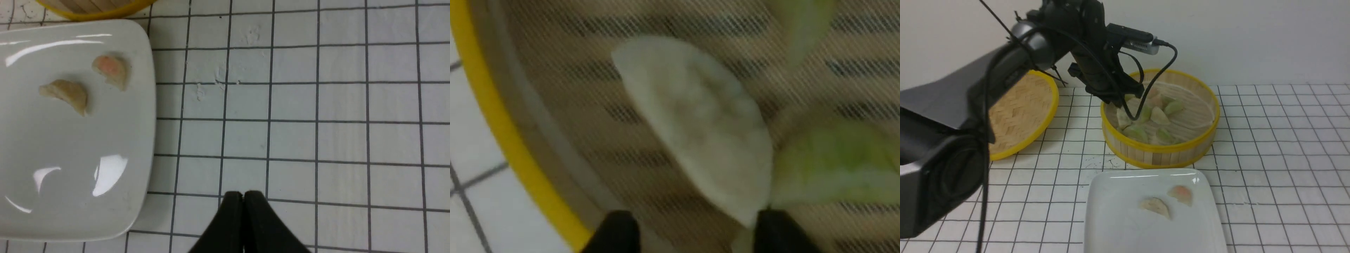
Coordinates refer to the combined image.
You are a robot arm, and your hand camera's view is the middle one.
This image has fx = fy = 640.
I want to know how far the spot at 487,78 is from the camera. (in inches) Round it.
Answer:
6 in.
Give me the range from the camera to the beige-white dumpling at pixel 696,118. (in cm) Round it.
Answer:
19 cm.
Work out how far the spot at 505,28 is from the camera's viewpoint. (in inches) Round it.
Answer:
7 in.
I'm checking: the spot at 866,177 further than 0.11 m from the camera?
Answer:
Yes.
